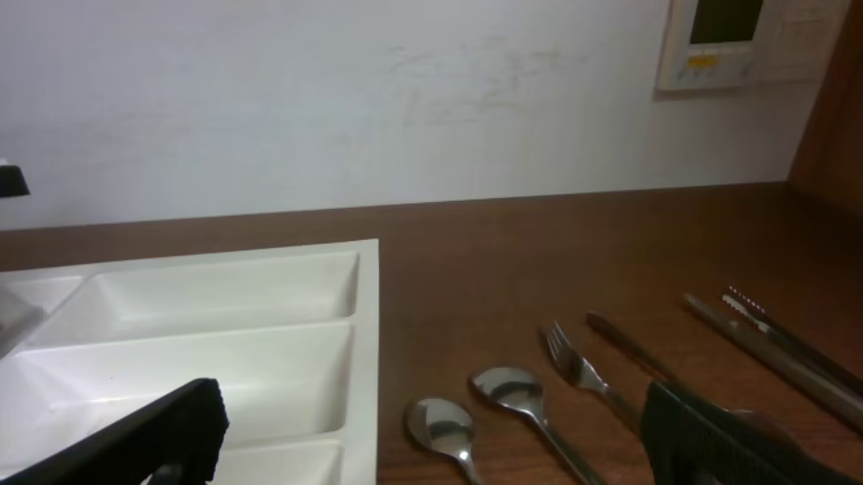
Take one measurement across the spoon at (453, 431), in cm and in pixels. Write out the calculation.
Physical span ≈ 3.4 cm
Edge pixels: (438, 452), (468, 413)
Apparent span = √((468 - 438)² + (452 - 413)²) = 49 px
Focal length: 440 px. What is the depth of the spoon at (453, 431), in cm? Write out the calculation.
Depth = focal length × physical span / apparent span = 440 × 3.4 / 49 = 30.5 cm
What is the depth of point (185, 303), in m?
0.414
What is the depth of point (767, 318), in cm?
36.8
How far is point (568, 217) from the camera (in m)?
0.563
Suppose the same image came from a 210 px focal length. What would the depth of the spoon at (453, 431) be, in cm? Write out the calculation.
Depth = focal length × physical span / apparent span = 210 × 3.4 / 49 = 14.6 cm
